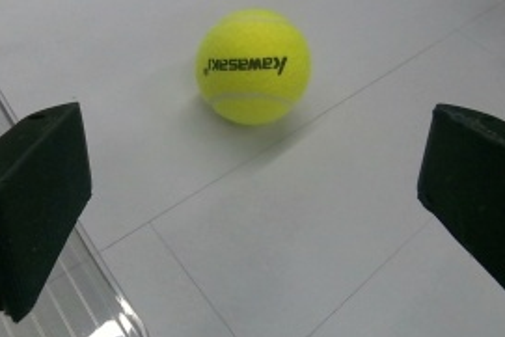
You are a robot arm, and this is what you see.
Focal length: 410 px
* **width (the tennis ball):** 6.3 cm
